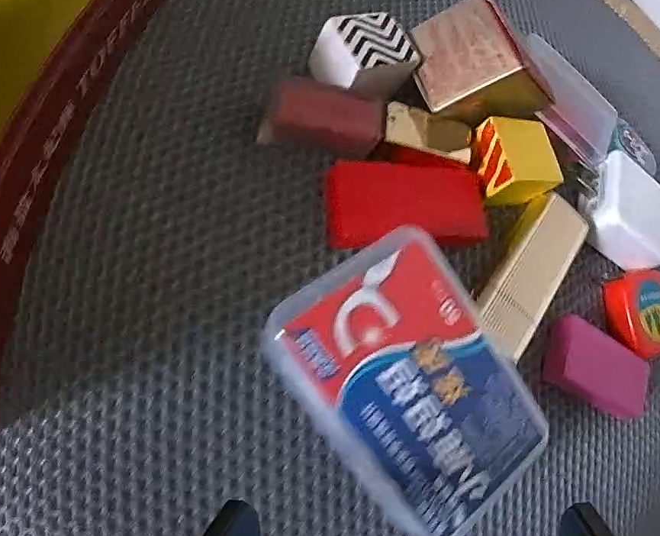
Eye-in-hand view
Between the spot at (77, 214) and the beige bar at pixel (535, 272), which is at greater depth? Reply in plain English. Answer: Given the spot at (77, 214) and the beige bar at pixel (535, 272), the farther one from the lens is the beige bar at pixel (535, 272).
how far away is the red block at pixel (404, 204) from the camera in this shot
In centimeters, please. Reply in plain English. Answer: The estimated depth of the red block at pixel (404, 204) from the camera is 19.7 centimeters.
What's the camera depth reading for the spot at (304, 233)? In centimeters, please. Reply in plain English. Answer: In this image, the depth of the spot at (304, 233) is roughly 19.4 centimeters.
Range to the spot at (337, 71)? In centimeters, please. Reply in plain English. Answer: Measured from the camera, the spot at (337, 71) is 20.1 centimeters away.
What's the depth to the white charger at pixel (629, 208)? In centimeters, please. Reply in plain English. Answer: By my estimate, the white charger at pixel (629, 208) is 22.2 centimeters from the camera.
Quick one: depth of the magenta block at pixel (594, 365)? In centimeters, please. Reply in plain English. Answer: The magenta block at pixel (594, 365) has a depth from the camera of 20.4 centimeters.
